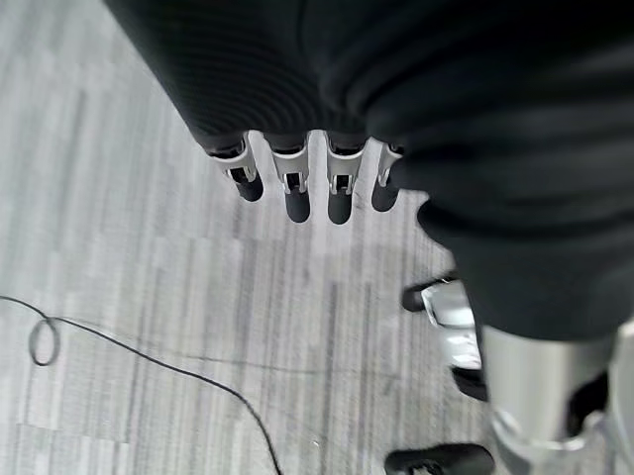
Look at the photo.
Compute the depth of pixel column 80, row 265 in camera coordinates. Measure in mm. 772 mm
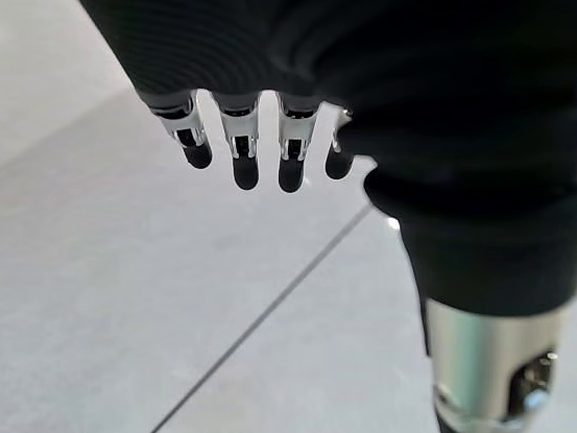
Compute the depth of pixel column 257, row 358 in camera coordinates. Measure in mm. 469 mm
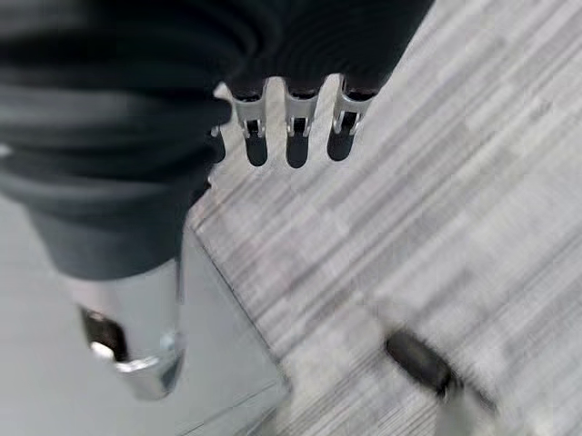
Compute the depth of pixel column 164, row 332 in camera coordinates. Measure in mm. 67 mm
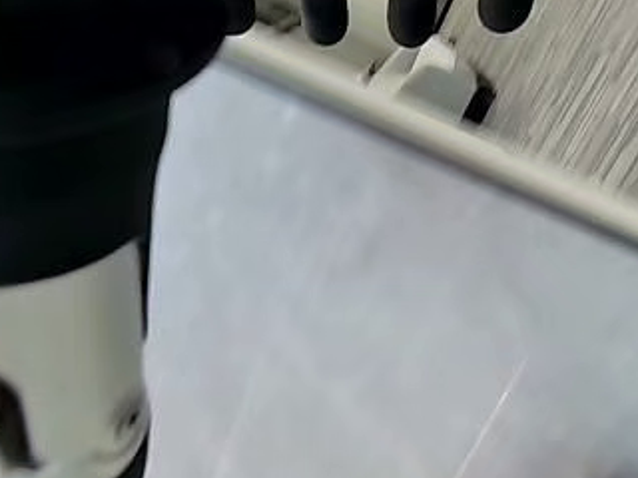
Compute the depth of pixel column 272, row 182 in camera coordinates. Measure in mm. 332 mm
